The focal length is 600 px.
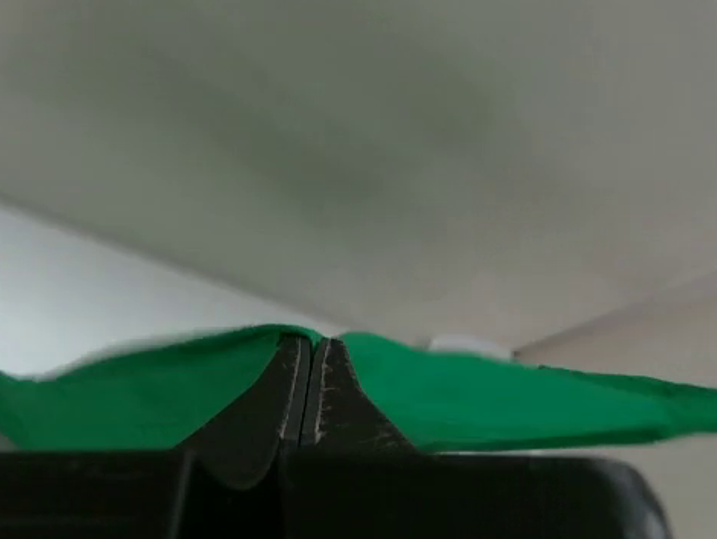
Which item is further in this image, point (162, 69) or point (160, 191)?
point (160, 191)

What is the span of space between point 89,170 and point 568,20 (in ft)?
1.305

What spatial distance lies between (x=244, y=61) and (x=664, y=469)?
31.10 inches

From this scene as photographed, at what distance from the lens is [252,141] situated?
501 millimetres

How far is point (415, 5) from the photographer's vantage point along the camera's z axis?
1.335ft

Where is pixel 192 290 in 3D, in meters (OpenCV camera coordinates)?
(-0.179, 0.023, 0.643)

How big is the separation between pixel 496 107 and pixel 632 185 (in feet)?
0.732

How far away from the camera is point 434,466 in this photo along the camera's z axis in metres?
0.034

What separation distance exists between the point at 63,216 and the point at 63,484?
1.907 feet

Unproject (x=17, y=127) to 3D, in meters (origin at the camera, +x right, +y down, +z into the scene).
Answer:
(-0.264, -0.110, 0.454)

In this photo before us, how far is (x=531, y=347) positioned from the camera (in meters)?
1.045

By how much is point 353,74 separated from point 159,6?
0.144 meters

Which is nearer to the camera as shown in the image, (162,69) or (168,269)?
(162,69)

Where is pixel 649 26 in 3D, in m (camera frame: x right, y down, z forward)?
(0.217, -0.181, 0.456)

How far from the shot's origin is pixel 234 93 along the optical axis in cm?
45.3

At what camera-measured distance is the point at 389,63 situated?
44.8 cm

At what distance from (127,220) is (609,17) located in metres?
0.445

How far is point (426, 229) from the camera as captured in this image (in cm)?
65.8

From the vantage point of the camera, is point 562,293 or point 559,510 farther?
point 562,293

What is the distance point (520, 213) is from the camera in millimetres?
654

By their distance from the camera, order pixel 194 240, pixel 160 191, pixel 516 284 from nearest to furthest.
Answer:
pixel 160 191 < pixel 194 240 < pixel 516 284

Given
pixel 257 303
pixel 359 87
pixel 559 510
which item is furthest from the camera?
pixel 257 303

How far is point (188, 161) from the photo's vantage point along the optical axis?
0.510 m
